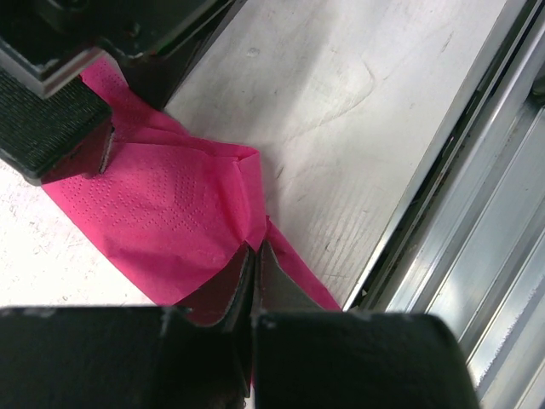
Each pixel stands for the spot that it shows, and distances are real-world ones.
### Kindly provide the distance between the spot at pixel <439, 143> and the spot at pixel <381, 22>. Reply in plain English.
They're about 6.2 cm apart.

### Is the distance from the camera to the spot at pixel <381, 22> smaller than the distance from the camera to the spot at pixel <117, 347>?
No.

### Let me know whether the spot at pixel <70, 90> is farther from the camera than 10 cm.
No.

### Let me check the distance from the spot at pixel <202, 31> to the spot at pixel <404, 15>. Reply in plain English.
That's roughly 10.3 cm.

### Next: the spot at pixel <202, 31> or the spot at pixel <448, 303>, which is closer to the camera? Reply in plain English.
It looks like the spot at pixel <202, 31> is nearer.

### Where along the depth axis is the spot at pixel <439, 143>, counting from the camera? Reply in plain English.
15.8 cm.

